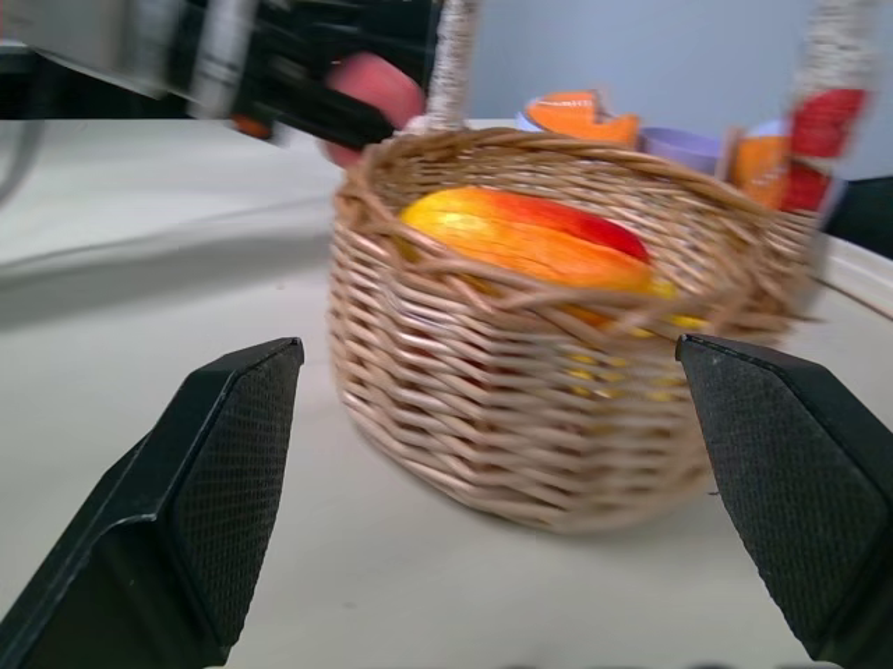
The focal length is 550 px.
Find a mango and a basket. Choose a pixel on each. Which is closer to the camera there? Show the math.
Mango: pixel (523, 234), depth ~ 21.7 cm
Basket: pixel (557, 377), depth ~ 16.9 cm
Depths: 16.9 < 21.7
Closer: basket
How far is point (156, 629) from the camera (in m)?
0.058
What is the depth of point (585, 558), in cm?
19.5
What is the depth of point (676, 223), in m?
0.299
